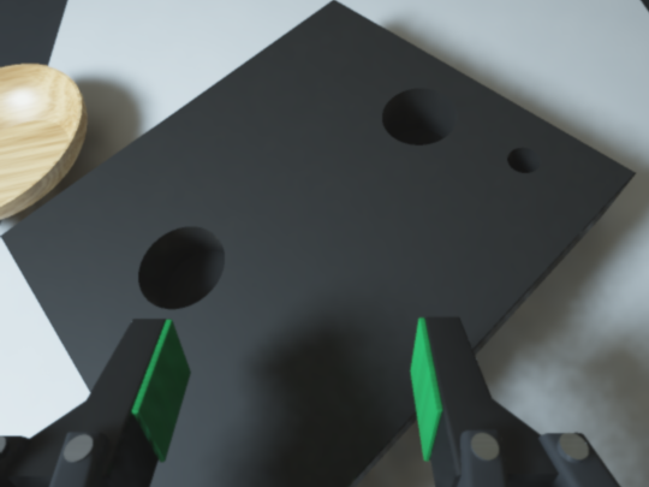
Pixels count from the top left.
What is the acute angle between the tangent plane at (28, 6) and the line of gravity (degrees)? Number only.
90
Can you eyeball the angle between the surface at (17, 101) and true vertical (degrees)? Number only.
51
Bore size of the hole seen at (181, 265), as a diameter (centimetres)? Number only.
3.0
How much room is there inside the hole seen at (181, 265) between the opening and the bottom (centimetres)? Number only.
2.1
